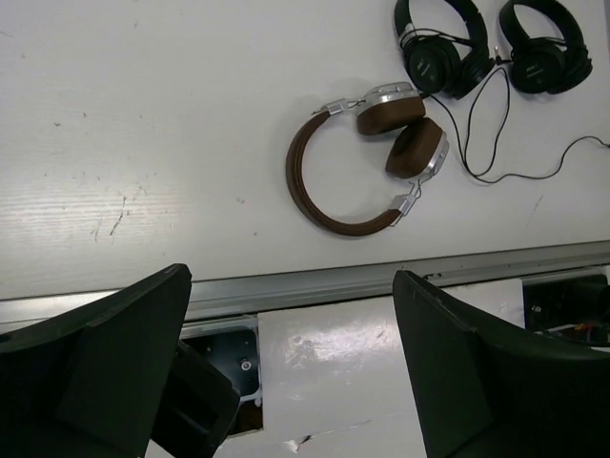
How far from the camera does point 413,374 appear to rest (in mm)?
122

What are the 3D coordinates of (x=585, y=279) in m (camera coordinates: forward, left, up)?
(0.615, -0.466, -0.077)

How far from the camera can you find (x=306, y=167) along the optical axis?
0.45m

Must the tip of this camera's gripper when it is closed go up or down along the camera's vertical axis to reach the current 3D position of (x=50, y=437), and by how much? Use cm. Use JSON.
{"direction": "down", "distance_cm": 2.4}

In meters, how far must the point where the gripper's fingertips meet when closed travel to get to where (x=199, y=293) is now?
0.28

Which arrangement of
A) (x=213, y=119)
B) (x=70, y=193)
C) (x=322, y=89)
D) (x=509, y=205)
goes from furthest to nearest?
1. (x=509, y=205)
2. (x=322, y=89)
3. (x=213, y=119)
4. (x=70, y=193)

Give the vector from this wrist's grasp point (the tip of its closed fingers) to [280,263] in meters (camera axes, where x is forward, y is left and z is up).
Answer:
(0.281, 0.022, -0.019)

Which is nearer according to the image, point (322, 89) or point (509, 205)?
point (322, 89)

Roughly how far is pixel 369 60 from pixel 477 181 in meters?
0.23

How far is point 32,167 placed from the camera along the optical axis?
34.6 centimetres

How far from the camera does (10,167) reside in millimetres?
340

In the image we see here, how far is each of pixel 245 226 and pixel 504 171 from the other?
0.41m

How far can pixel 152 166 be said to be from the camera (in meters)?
0.39

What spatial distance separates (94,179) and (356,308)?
319 millimetres

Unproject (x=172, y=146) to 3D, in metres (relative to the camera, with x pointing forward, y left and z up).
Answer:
(0.393, 0.140, 0.090)

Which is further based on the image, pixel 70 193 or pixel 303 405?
pixel 303 405

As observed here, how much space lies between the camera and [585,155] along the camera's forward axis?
642 mm

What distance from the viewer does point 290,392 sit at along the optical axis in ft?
1.38

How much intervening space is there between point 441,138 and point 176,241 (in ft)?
1.05

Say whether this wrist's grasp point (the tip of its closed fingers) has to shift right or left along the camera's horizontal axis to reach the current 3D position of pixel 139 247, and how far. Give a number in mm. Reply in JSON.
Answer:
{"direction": "left", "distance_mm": 161}

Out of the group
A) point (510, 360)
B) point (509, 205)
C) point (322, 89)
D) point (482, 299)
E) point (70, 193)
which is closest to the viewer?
point (510, 360)

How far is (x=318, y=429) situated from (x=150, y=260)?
26.9 cm

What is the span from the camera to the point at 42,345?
71mm

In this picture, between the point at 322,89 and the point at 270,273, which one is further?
the point at 322,89

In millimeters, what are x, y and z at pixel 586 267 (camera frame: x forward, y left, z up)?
(627, -477, -60)

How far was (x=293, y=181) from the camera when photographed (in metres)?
0.42

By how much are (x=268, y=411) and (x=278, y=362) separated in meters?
0.06
